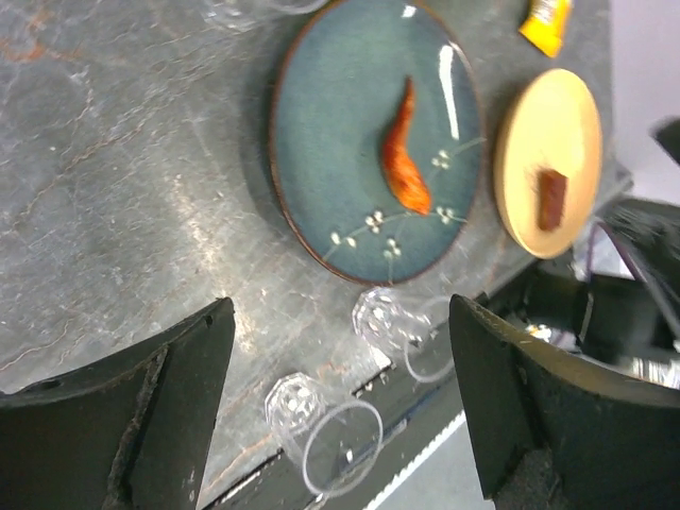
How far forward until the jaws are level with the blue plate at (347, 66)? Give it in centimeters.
22.0 cm
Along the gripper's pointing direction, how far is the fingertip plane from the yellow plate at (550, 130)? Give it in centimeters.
33.3 cm
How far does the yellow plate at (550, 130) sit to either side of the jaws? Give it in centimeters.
23.8 cm to the right
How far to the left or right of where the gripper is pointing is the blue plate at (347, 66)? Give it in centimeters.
0.5 cm to the right
